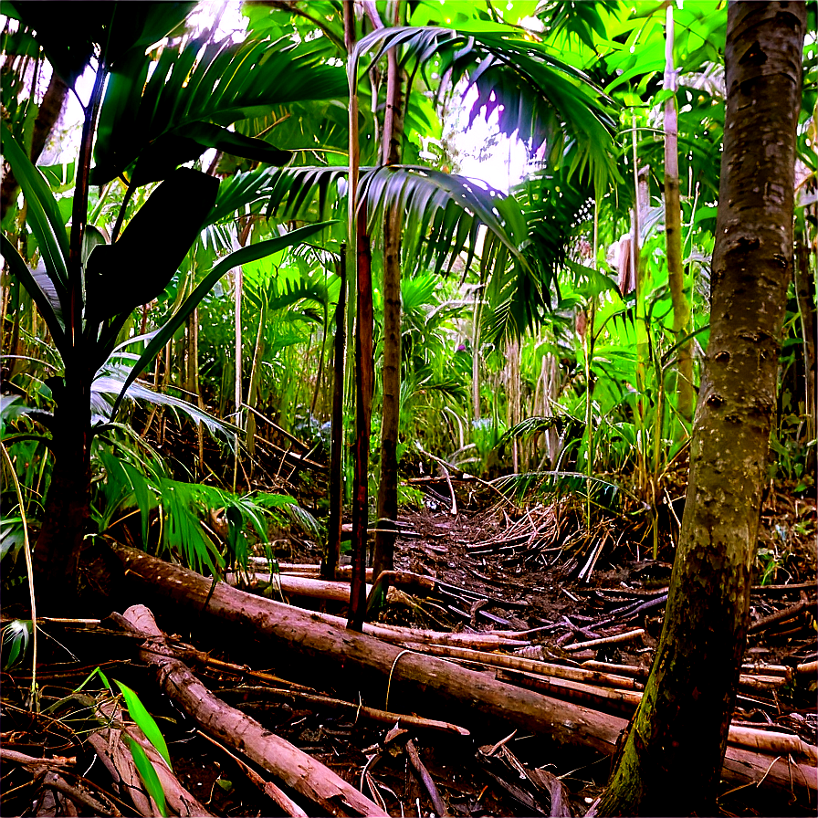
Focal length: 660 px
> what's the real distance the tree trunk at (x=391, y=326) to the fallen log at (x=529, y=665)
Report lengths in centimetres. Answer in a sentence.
The 3D distance between the tree trunk at (x=391, y=326) and the fallen log at (x=529, y=665) comes to 188.6 centimetres.
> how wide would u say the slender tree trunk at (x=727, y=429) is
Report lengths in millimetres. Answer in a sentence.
Width-wise, the slender tree trunk at (x=727, y=429) comes in at 202 millimetres.
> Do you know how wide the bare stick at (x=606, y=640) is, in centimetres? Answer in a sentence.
Side to side, the width of the bare stick at (x=606, y=640) is about 3.9 centimetres.
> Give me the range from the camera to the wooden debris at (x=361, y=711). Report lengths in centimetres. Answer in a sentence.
Looking through the camera, the wooden debris at (x=361, y=711) is about 250.6 centimetres away.
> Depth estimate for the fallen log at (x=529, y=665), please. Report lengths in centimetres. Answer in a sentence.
The fallen log at (x=529, y=665) lies at roughly 275.9 centimetres from the camera.
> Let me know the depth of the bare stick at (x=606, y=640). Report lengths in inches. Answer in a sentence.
From the viewpoint of this photo, the bare stick at (x=606, y=640) is 132.4 inches away.
